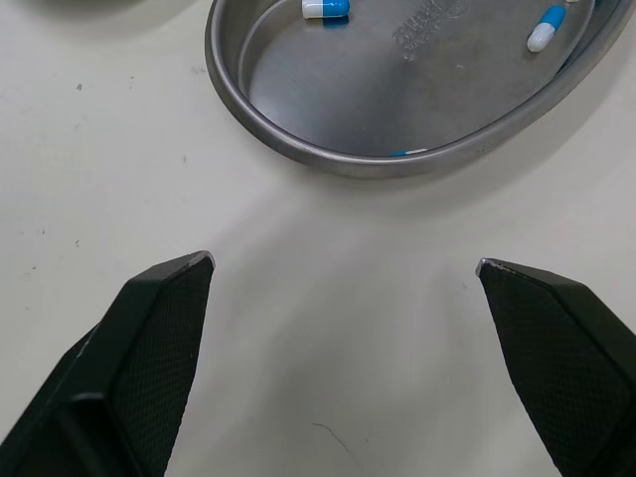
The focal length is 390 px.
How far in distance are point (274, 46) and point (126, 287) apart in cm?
12.4

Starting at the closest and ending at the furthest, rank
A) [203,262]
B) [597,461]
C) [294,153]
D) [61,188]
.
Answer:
[597,461] < [203,262] < [294,153] < [61,188]

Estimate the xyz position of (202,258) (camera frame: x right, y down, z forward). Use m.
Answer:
(-0.029, 0.005, 0.096)

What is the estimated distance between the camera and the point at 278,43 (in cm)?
15.6

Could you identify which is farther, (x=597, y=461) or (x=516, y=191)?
(x=516, y=191)

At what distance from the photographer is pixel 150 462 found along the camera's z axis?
6.3 cm

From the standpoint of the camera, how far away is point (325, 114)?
0.482 ft

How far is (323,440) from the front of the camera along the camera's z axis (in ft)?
0.394

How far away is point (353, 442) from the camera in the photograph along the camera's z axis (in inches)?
4.72

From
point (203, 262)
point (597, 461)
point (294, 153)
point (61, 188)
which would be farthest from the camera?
point (61, 188)

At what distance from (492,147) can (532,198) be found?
2.3 centimetres

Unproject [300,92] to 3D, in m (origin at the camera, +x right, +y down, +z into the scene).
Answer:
(-0.007, -0.056, 0.147)

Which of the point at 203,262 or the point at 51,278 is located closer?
the point at 203,262

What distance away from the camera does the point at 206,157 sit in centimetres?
15.0

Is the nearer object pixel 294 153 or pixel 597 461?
pixel 597 461

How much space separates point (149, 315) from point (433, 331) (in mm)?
91

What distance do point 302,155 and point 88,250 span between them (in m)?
0.088

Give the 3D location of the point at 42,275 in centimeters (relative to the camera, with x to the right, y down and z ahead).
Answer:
(-10.3, 1.3, 14.3)

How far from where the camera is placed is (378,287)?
0.133 meters

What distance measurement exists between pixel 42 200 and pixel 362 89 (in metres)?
0.132

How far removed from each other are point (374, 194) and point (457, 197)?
0.097 ft

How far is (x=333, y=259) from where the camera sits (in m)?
0.137

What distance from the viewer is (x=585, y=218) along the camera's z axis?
0.134m
